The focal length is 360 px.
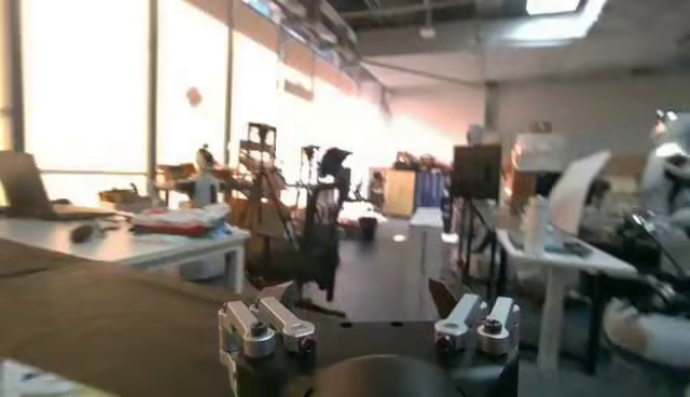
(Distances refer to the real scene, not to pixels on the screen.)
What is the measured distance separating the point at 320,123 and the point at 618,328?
6662mm

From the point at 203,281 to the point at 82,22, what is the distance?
2791 millimetres

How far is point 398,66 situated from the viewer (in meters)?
7.238

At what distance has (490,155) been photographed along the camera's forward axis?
201.6cm

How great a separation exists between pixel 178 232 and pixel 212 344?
2.598ft

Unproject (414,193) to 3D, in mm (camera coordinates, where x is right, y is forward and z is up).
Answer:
(1504, 7913, 242)

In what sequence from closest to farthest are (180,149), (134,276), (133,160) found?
(134,276)
(133,160)
(180,149)

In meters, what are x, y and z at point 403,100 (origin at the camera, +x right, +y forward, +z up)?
(1.267, 7.914, 2.307)

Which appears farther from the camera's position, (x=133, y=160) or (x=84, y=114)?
(x=133, y=160)

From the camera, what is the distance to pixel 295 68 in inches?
268.02

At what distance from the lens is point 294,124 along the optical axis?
6.969 meters

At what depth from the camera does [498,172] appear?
197.5cm

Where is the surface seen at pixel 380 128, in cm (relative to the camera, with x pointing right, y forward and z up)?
(76.0, 815.6, 173.1)

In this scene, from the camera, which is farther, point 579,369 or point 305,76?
point 305,76

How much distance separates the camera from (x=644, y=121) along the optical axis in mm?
6395

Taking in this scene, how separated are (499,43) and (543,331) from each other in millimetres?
5807

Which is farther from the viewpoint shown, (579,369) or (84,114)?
(84,114)

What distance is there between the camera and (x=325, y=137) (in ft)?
26.695

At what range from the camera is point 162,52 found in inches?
165.63

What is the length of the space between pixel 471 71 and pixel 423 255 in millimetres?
6933

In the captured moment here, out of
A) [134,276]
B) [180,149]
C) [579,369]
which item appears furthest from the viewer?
[180,149]

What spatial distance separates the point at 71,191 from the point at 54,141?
0.493m

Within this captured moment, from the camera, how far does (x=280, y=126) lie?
6.566 meters
